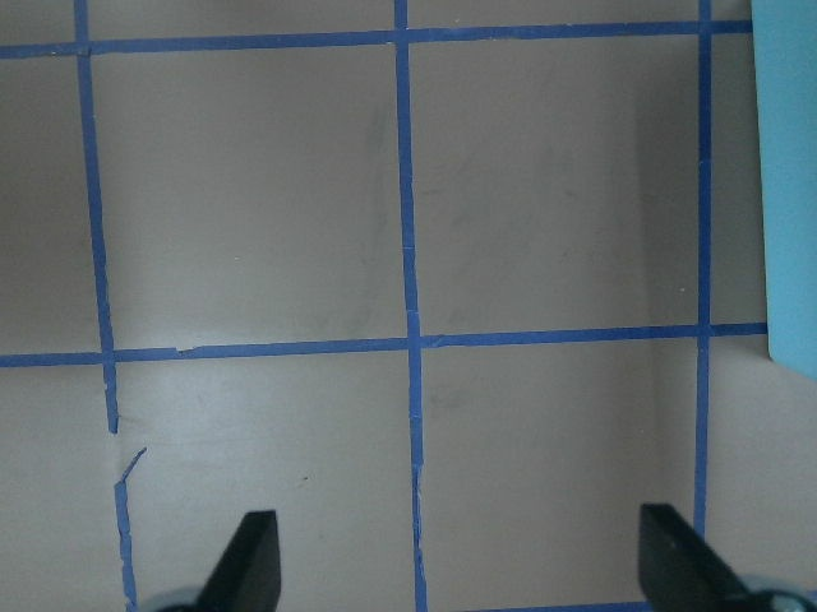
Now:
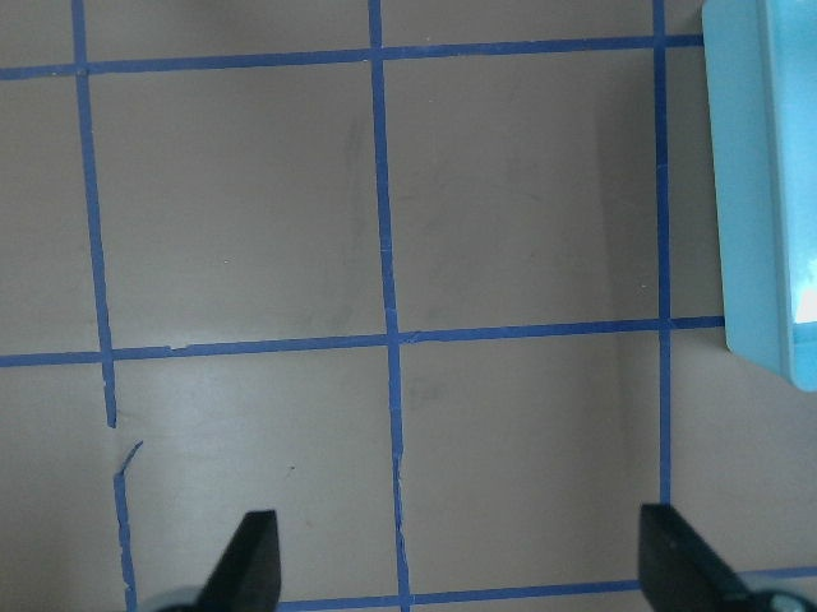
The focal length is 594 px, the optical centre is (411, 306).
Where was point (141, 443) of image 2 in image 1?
[144, 450]
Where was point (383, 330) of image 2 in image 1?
[404, 334]
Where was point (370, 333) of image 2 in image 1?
[390, 336]
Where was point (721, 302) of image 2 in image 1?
[765, 308]
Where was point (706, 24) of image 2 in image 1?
[756, 11]
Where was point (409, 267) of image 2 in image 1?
[432, 266]
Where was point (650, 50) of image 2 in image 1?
[695, 36]
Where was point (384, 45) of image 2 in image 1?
[410, 26]
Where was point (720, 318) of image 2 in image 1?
[763, 324]
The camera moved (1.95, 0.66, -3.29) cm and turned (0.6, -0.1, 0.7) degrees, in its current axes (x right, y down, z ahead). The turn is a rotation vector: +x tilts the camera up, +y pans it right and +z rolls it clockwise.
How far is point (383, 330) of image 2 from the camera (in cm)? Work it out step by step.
Match in image 1: (404, 334)
Lens distortion: small
With the camera's turn undone = (404, 334) rotated by (-0.6, 0.1, -0.7) degrees = (405, 340)
Parallax in x = 405 - 383 = 22 px
Pixels from centre = 405 - 411 = -6 px
Depth = (focal length * move right - pixels from centre * move ahead) / parallax = (594 * 1.95 - (-6) * (-3.29)) / 22 = (1158.3 - 19.74) / 22 = 1138.56 / 22 = 51.8 cm
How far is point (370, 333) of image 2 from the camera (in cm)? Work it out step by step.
Match in image 1: (390, 336)
Lens distortion: small
With the camera's turn undone = (390, 336) rotated by (-0.6, 0.1, -0.7) degrees = (391, 342)
Parallax in x = 391 - 370 = 21 px
Pixels from centre = 391 - 411 = -20 px
Depth = (focal length * move right - pixels from centre * move ahead) / parallax = (594 * 1.95 - (-20) * (-3.29)) / 21 = (1158.3 - 65.8) / 21 = 1092.5 / 21 = 52.0 cm
